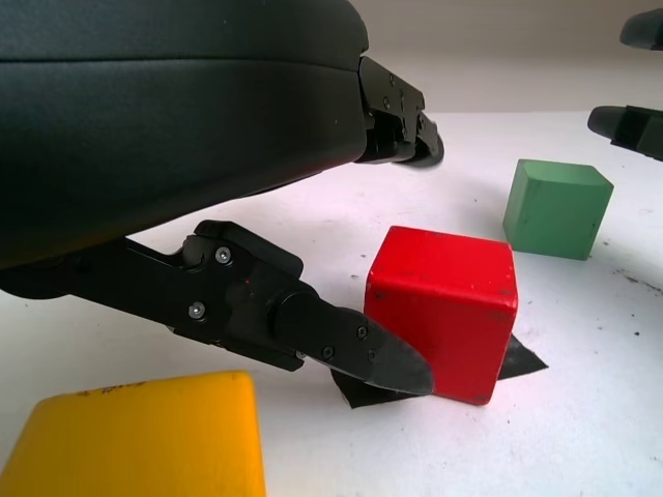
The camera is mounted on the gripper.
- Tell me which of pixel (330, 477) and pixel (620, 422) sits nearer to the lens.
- Pixel (330, 477)
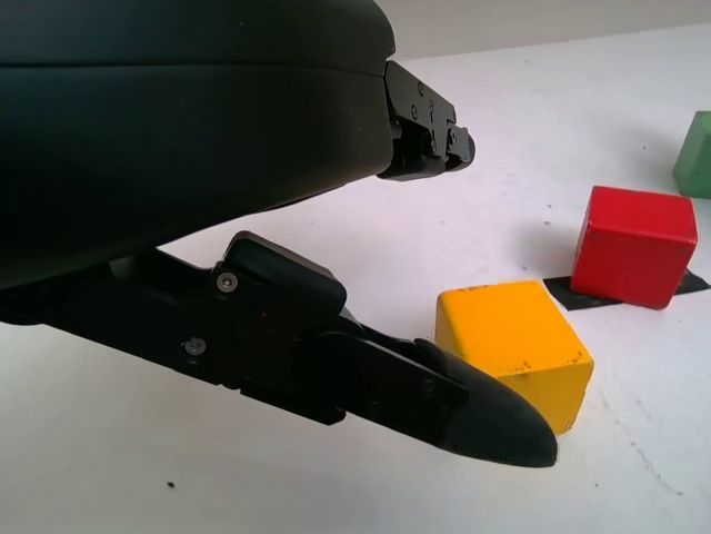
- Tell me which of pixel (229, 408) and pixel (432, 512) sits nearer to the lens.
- Pixel (432, 512)
